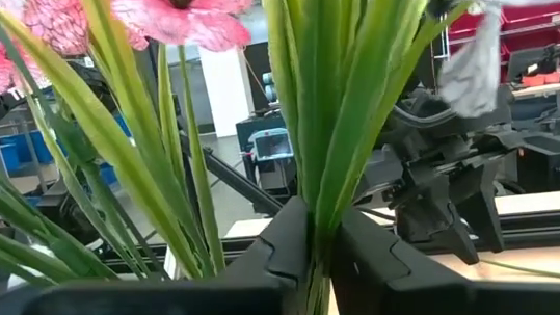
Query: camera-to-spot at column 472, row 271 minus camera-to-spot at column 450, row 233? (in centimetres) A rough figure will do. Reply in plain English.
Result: The range offset of the spot at column 472, row 271 beyond the spot at column 450, row 233 is 16cm.
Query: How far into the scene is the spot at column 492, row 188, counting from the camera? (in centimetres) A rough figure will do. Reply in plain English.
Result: The distance between the lens and the spot at column 492, row 188 is 29cm.
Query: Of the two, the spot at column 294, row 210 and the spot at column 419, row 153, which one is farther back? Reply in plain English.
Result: Of the spot at column 294, row 210 and the spot at column 419, row 153, the more remote from the camera is the spot at column 419, row 153.
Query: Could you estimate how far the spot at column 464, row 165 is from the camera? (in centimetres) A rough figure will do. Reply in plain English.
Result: From where the picture was taken, the spot at column 464, row 165 is about 30cm away.
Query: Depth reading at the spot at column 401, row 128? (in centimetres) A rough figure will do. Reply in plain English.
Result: Seen from the camera, the spot at column 401, row 128 lies at a depth of 29cm.
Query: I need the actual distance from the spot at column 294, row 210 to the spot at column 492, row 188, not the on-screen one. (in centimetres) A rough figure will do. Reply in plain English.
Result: Measured in 3D, the distance from the spot at column 294, row 210 to the spot at column 492, row 188 is 28cm.
